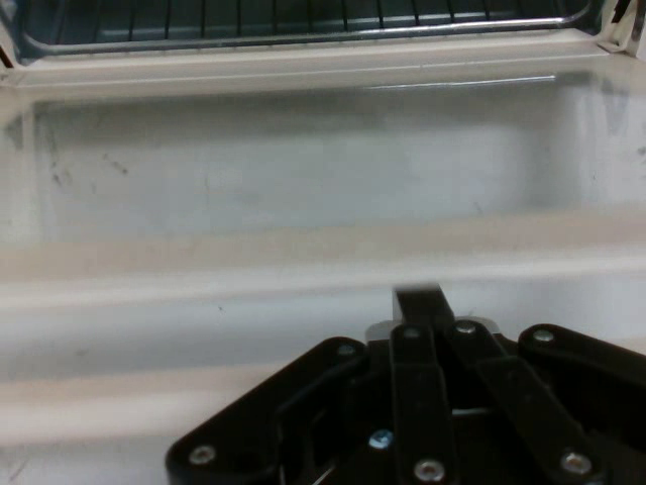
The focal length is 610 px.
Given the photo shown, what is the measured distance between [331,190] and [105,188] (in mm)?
151

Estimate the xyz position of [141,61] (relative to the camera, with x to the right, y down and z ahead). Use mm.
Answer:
(-117, -117, 398)

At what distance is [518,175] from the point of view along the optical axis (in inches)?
16.01

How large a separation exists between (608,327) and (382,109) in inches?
8.16

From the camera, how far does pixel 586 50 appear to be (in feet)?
1.335

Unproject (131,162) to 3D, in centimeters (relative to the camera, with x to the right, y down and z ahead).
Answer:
(-13.2, -5.5, 42.1)

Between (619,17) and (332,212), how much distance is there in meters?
0.219

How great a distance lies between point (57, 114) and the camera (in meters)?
0.443

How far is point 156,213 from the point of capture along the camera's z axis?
15.76 inches

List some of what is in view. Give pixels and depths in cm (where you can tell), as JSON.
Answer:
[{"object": "handle", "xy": [203, 273]}, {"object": "oven rack", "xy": [303, 20], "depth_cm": 46.4}]

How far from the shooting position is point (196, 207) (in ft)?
1.319

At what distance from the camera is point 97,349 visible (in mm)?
346

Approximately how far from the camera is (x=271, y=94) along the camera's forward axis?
0.444 m

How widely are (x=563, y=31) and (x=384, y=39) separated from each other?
118 millimetres

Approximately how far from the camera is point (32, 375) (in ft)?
1.113
